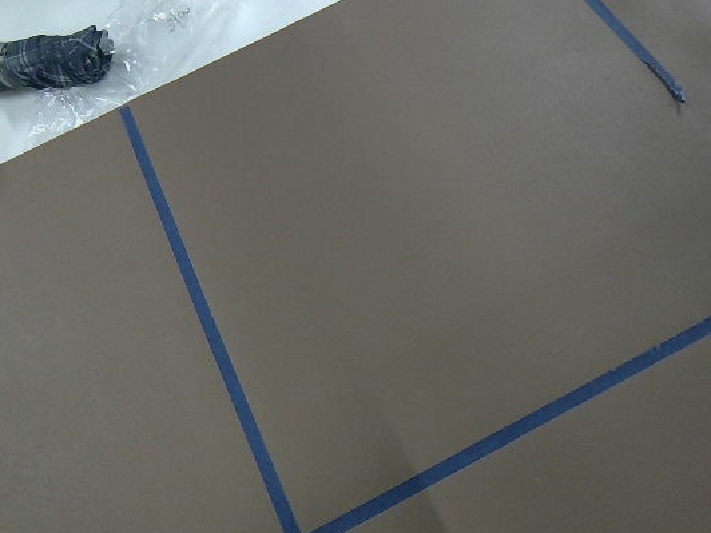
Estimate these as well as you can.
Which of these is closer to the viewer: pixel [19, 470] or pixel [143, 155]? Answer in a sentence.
Pixel [19, 470] sits closer.
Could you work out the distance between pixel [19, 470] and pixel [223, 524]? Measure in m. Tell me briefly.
0.16 meters
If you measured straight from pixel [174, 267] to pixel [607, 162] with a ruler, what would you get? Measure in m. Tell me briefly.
Approximately 0.34 meters.
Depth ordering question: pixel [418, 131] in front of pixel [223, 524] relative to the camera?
no
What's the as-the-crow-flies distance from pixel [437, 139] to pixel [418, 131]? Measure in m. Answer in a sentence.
I get 0.02 meters.
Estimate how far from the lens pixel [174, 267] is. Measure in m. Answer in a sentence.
That's 0.49 meters.
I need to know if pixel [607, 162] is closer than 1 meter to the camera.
yes
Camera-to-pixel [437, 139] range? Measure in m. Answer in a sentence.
Its depth is about 0.50 meters.
